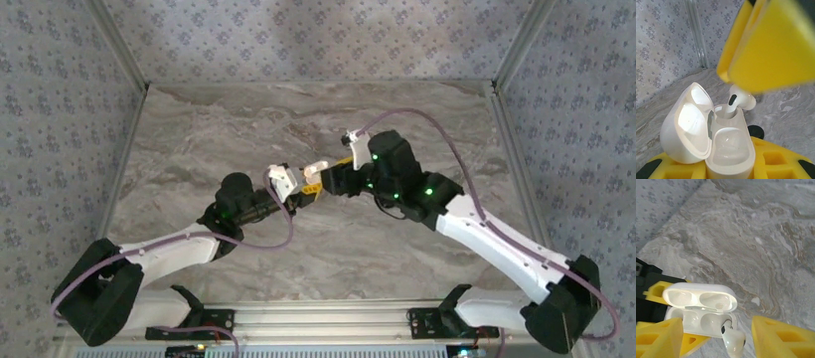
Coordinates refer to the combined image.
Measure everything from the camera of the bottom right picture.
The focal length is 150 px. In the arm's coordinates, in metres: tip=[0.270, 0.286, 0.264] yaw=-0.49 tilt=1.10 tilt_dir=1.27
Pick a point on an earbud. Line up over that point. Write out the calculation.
Earbud: pixel (733, 341)
Where the gripper would land: (725, 329)
Offset right in the picture ≈ 0.005 m
Offset up in the picture ≈ -0.009 m
Picture right, in the arm's axes = (cos(yaw), sin(yaw)) = (cos(-0.49), sin(-0.49)) = (0.882, -0.471)
Picture up, in the arm's axes = (-sin(yaw), cos(yaw)) = (0.471, 0.882)
Move = offset right × picture right + offset up × picture up = 0.005 × (0.882, -0.471) + (-0.009) × (0.471, 0.882) = (0.000, -0.010) m
Target = tip + move = (0.270, 0.286) + (0.000, -0.010) = (0.270, 0.276) m
Distance to move = √(0.000² + (-0.010)²) = 0.010 m
Lined up before the move (within 0.02 m)? 0.010 < 0.02, so yes
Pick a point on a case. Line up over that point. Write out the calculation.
Case: pixel (704, 319)
Where the gripper would land: (725, 329)
Offset right in the picture ≈ -0.016 m
Offset up in the picture ≈ 0.007 m
Picture right, in the arm's axes = (cos(yaw), sin(yaw)) = (cos(-0.49), sin(-0.49)) = (0.882, -0.471)
Picture up, in the arm's axes = (-sin(yaw), cos(yaw)) = (0.471, 0.882)
Move = offset right × picture right + offset up × picture up = -0.016 × (0.882, -0.471) + 0.007 × (0.471, 0.882) = (-0.011, 0.014) m
Target = tip + move = (0.270, 0.286) + (-0.011, 0.014) = (0.259, 0.300) m
Distance to move = √((-0.011)² + 0.014²) = 0.018 m
Lined up before the move (within 0.02 m)? 0.018 < 0.02, so yes
